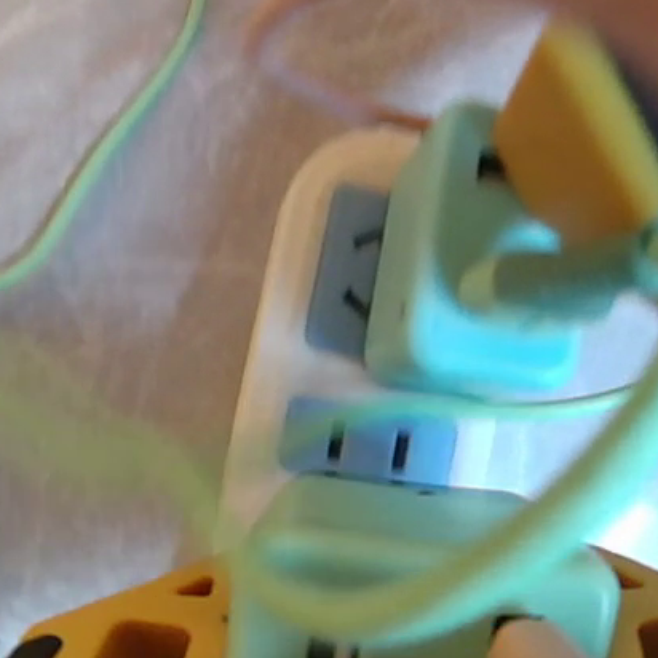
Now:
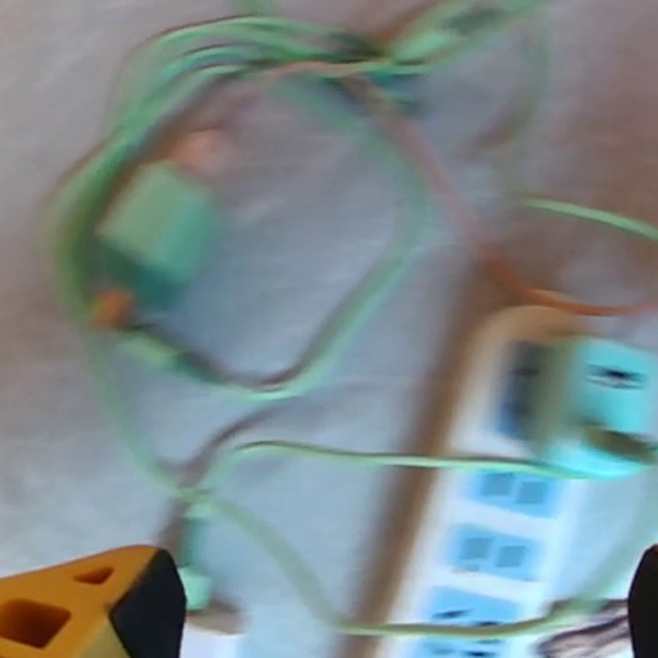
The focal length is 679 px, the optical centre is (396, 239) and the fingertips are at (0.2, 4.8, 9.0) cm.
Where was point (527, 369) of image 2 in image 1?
[368, 234]
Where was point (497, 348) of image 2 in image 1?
[322, 203]
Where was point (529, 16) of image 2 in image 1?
out of view
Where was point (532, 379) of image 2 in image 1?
[375, 247]
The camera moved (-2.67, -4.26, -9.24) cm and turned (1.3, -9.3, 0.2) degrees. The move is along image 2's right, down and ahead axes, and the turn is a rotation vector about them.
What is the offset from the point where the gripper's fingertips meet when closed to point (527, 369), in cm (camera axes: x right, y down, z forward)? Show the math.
Match in image 1: (368, 234)
Lens distortion: small
Without the rotation = (368, 234) rotated by (-1.3, 9.3, -0.2) degrees = (479, 249)
Shift in y = 249 - 369 = -120 px
Pixels from centre = 249 - 239 = 10 px
Depth = (focal length × move down - pixels from centre × move ahead) / shift = (679 × (-4.26) - 10 × (-9.24)) / (-120) = (-2892.54 - (-92.4)) / (-120) = -2800.14 / (-120) = 23.3 cm
Right of the camera ≈ 4.6 cm
Down from the camera ≈ 4.6 cm
Offset = (right, down, depth) - fingertips = (4.6, 4.6, 23.3) - (0.2, 4.8, 9.0) = (4.4, -0.2, 14.3) cm
Would closing now pinch that exact spot? no
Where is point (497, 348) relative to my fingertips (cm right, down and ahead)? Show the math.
Match in image 1: (322, 203)
Lens distortion: small
Without the rotation = (322, 203) rotated by (-1.3, 9.3, -0.2) degrees = (432, 219)
Shift in y = 219 - 348 = -129 px
Pixels from centre = 219 - 239 = -20 px
Depth = (focal length × move down - pixels from centre × move ahead) / shift = (679 × (-4.26) - (-20) × (-9.24)) / (-129) = (-2892.54 - 184.8) / (-129) = -3077.34 / (-129) = 23.9 cm
Right of the camera = (x - centre x) × depth / focal length = (497 - 396) × 23.9 / 679 = 3.6 cm
Down from the camera = (y - centre y) × depth / focal length = (348 - 239) × 23.9 / 679 = 3.8 cm
Offset = (right, down, depth) - fingertips = (3.6, 3.8, 23.9) - (0.2, 4.8, 9.0) = (3.4, -1.0, 14.9) cm
Would closing now pinch that exact spot? no
